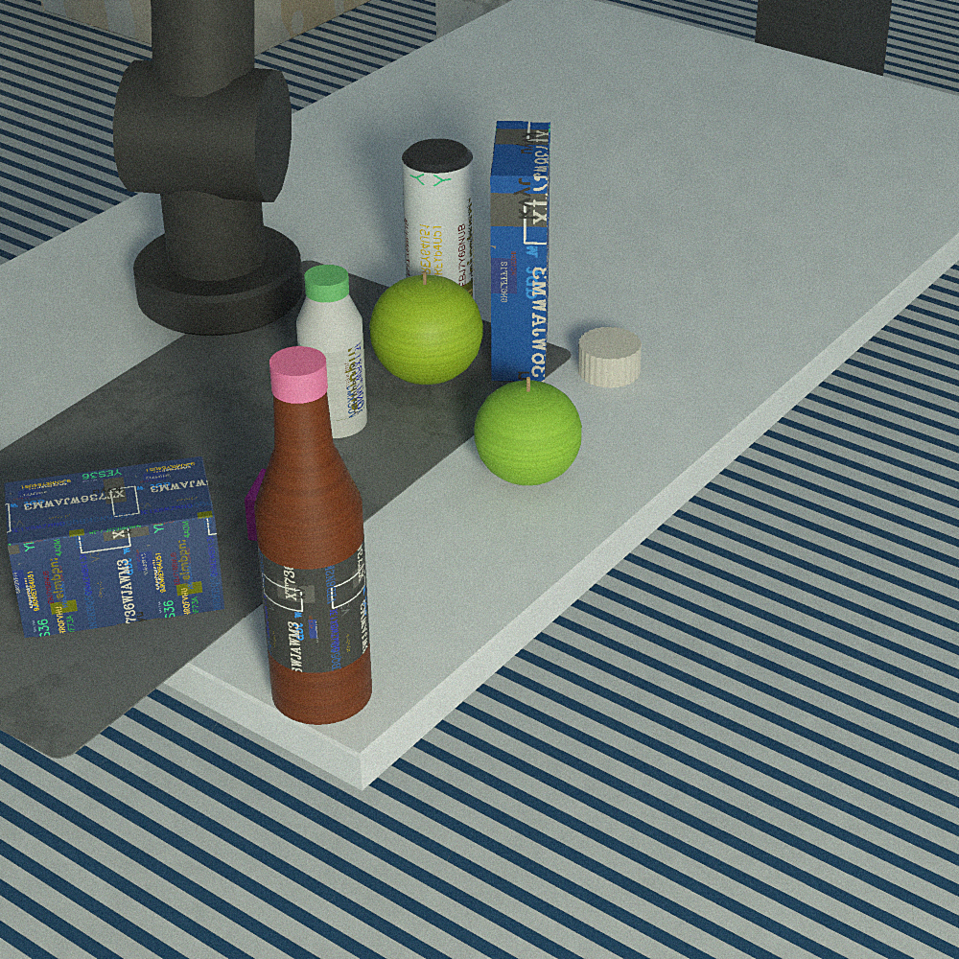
How wide is the cap, so I know how far to open the claw? -> Something like 0.04 m.
The box at pixel <113, 547> is how far from the camera? -> Around 1.18 m.
Grasp planning: width of the box at pixel <113, 547>? -> Close to 0.12 m.
